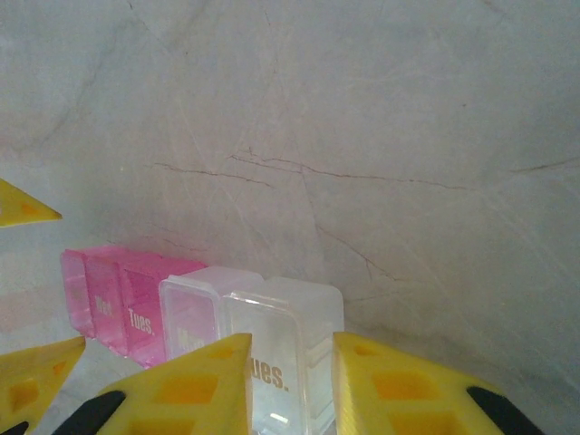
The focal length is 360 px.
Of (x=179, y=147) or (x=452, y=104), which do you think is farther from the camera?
(x=179, y=147)

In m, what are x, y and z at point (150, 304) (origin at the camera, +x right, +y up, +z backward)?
(-0.047, -0.030, -0.123)

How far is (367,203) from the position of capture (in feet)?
0.301

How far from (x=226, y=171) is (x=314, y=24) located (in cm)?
5.4

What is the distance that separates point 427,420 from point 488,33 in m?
0.073

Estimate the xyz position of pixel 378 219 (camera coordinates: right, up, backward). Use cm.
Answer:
(2.4, 0.0, -9.1)

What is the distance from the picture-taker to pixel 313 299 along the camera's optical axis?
0.092 m

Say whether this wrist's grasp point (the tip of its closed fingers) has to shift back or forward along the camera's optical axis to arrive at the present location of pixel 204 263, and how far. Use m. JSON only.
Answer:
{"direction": "forward", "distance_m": 0.045}

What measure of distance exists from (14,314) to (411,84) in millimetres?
389

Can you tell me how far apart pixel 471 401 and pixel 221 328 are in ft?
0.205

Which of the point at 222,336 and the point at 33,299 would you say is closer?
the point at 222,336

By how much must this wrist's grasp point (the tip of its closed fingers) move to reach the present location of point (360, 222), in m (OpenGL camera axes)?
(0.018, 0.034, -0.001)

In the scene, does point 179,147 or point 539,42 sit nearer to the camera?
point 539,42

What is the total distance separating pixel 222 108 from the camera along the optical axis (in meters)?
0.119

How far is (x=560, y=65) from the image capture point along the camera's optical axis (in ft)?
0.211

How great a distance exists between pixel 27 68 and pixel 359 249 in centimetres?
24.0

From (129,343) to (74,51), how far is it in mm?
147

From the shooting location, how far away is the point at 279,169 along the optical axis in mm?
108

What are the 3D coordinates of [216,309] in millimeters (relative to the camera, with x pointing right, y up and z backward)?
(-19, -25, -99)

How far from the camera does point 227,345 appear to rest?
0.082 m

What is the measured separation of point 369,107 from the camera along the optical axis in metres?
0.088

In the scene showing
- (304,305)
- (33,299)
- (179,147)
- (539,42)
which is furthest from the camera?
(33,299)

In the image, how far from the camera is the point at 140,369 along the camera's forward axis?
186 mm

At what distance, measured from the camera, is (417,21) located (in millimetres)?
78

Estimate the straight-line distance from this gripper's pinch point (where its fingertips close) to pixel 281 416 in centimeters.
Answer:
1.7

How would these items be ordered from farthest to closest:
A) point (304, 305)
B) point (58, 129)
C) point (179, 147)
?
point (58, 129), point (179, 147), point (304, 305)

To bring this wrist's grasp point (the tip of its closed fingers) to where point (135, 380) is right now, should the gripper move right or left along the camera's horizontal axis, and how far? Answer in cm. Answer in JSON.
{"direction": "left", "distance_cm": 3.0}
